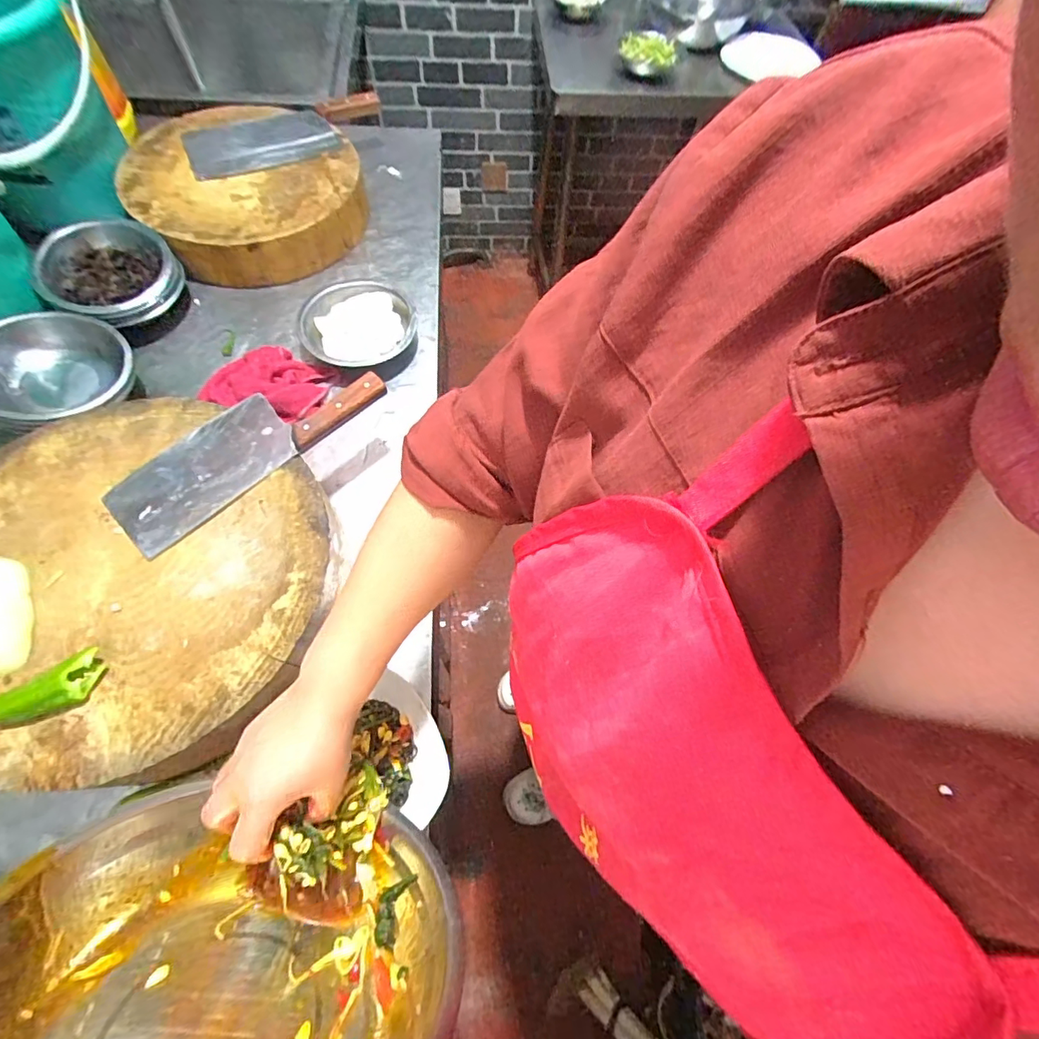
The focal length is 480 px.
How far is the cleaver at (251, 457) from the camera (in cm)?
53.7
